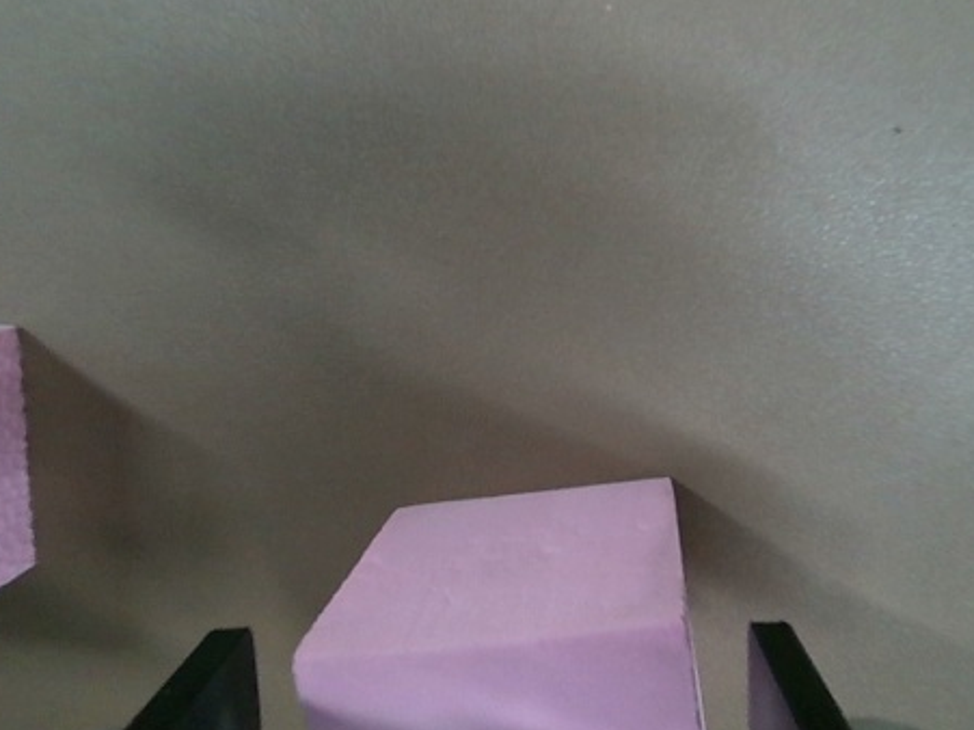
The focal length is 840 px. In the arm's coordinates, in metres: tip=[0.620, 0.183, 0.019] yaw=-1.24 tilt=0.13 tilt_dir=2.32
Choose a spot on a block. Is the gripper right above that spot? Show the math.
Block: at (512, 664)
Going straight down, the gripper lands at: (505, 635)
Gap right in the picture ~ 0.009 m
Gap up in the picture ~ 0.019 m, after correcting for the viewing angle (in raw pixels, the point is below the landing spot)
Picture right, in the arm's axes = (cos(yaw), sin(yaw)) = (cos(-1.24), sin(-1.24)) = (0.325, -0.946)
Picture up, in the arm's axes = (-sin(yaw), cos(yaw)) = (0.946, 0.325)
Move = gap right * picture right + gap up * picture up = 0.009 * (0.325, -0.946) + 0.019 * (0.946, 0.325) = (0.021, -0.002) m
Target = tip + move = (0.620, 0.183) + (0.021, -0.002) = (0.641, 0.181) m
Distance to move = sqrt(0.021**2 + (-0.002)**2) = 0.021 m
Lined up (within 0.02 m)? 0.021 >= 0.02, so no
